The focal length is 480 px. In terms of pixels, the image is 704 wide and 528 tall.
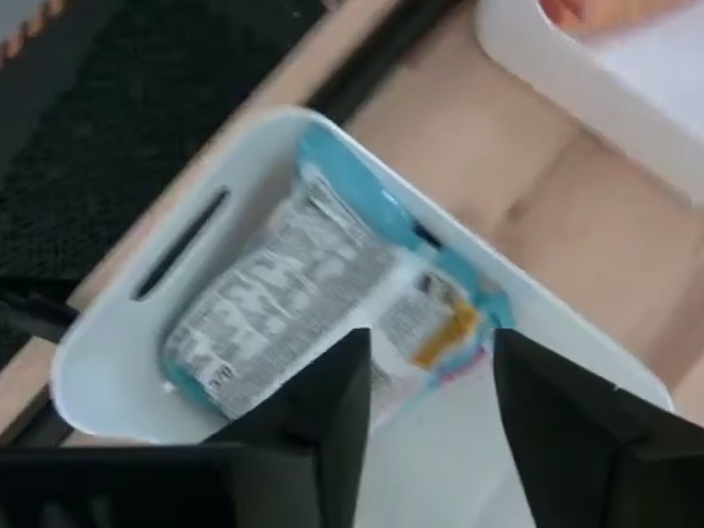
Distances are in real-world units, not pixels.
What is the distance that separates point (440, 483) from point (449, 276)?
4.63 inches

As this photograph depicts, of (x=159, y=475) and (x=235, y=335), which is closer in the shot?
(x=159, y=475)

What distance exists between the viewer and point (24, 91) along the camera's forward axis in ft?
1.765

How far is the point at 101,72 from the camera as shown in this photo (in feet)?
1.754

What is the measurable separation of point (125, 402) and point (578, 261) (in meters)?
0.221

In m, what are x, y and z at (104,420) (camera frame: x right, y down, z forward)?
(-0.087, 0.055, 0.173)

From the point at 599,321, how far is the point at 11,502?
25.6cm

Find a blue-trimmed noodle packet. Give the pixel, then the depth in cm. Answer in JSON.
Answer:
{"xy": [319, 294], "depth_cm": 19.0}

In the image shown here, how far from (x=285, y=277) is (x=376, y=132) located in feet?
0.337

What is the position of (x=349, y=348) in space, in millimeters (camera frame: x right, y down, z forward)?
(0, 17, 94)

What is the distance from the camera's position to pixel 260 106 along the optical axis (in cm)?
24.6

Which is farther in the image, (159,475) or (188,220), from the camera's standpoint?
(188,220)

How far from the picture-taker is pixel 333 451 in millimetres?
67

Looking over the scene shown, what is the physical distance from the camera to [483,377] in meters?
0.238

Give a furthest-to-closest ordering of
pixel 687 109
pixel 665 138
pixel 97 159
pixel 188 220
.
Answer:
pixel 97 159 → pixel 687 109 → pixel 665 138 → pixel 188 220

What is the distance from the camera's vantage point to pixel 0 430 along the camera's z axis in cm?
23.4

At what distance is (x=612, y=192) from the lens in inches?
9.61

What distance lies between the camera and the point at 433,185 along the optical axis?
0.248m
